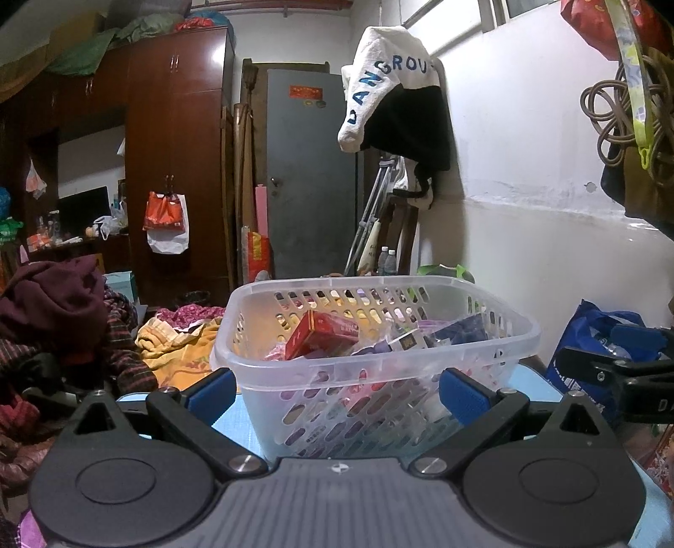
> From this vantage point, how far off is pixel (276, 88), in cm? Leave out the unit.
213
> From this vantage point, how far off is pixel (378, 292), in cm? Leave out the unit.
38
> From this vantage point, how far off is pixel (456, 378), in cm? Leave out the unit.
12
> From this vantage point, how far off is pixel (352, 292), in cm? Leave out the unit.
38
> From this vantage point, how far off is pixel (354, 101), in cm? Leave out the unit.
98
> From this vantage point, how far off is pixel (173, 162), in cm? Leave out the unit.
188
